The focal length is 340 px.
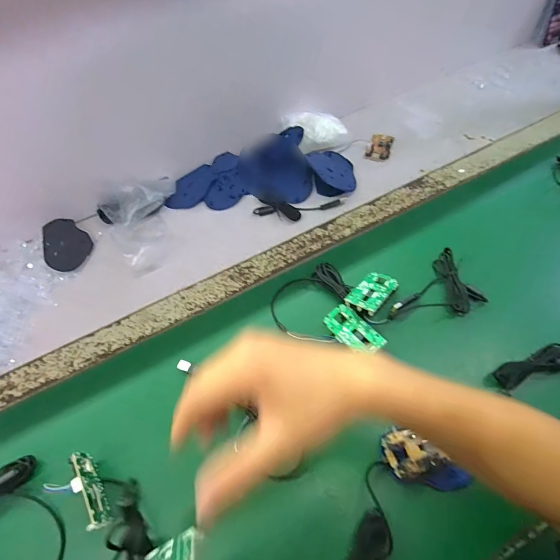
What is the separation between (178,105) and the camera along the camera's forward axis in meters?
0.71

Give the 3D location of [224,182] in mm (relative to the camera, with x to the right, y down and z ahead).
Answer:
(-104, -183, 647)

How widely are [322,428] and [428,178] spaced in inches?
21.87

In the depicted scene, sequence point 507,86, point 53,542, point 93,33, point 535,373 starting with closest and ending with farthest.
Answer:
point 53,542 < point 535,373 < point 93,33 < point 507,86

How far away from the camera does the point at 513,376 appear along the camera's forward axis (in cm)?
41.4

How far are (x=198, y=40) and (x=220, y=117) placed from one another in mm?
151

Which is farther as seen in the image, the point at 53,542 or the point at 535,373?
the point at 535,373

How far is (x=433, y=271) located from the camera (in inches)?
20.49

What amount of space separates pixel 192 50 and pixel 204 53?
0.92 inches

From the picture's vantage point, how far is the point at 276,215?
0.60 meters

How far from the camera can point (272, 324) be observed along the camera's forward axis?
488mm

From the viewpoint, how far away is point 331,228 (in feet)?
1.89

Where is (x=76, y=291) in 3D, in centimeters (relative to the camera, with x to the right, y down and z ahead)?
(-32.8, 1.8, 55.5)

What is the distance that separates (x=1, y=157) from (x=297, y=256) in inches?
21.43

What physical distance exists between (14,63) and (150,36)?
0.21m

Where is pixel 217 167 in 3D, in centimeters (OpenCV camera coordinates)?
(-11.9, -21.5, 65.9)

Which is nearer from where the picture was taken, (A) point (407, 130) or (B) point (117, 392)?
(B) point (117, 392)

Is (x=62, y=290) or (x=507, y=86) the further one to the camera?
(x=507, y=86)

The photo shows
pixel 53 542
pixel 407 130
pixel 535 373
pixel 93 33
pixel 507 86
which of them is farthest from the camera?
pixel 507 86

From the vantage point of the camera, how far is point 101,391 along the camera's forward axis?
46.5 cm

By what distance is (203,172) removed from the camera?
0.66 m

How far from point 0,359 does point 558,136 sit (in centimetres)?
104.3

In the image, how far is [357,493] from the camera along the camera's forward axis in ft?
1.22
